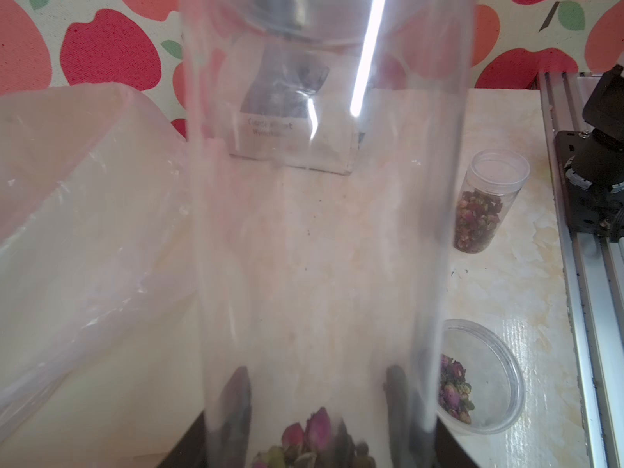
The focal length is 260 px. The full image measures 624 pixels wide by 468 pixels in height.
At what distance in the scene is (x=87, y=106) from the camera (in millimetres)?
198

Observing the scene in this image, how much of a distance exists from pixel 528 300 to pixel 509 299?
0.063 feet

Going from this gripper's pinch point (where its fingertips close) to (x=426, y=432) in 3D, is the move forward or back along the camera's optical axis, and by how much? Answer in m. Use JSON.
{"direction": "back", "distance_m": 0.032}

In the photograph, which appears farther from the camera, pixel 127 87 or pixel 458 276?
pixel 458 276

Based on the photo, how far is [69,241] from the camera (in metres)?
0.114

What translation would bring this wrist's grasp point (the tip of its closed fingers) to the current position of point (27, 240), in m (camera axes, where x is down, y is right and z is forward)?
(-0.047, -0.111, 0.006)

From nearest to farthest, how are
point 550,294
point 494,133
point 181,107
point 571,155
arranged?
point 550,294 → point 571,155 → point 494,133 → point 181,107

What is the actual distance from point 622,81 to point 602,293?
226 mm

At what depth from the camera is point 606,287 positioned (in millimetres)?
296

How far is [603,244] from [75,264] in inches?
20.33

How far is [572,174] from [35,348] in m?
0.563

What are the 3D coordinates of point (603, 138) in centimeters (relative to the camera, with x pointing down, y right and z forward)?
(-11.4, 36.9, 32.0)

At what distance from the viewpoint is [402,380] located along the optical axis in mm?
245

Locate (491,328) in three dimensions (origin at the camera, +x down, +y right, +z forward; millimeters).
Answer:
(100, 204, 294)

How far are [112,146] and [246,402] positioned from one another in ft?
0.743

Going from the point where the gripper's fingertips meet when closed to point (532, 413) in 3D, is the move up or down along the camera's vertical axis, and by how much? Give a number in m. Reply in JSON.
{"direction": "down", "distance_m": 0.111}

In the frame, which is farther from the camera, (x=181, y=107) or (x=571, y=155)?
(x=181, y=107)

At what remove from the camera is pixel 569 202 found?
35.3cm

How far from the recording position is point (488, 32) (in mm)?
532

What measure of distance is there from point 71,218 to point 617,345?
460 mm

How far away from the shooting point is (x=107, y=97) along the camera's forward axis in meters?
0.189

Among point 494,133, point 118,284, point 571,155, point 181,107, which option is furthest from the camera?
point 181,107

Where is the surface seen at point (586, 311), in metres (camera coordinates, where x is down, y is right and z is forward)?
(0.081, 0.309, 0.288)

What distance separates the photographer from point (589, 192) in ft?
1.164

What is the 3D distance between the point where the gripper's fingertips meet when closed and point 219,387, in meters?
0.136

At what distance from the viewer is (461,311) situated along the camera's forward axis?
30.9cm
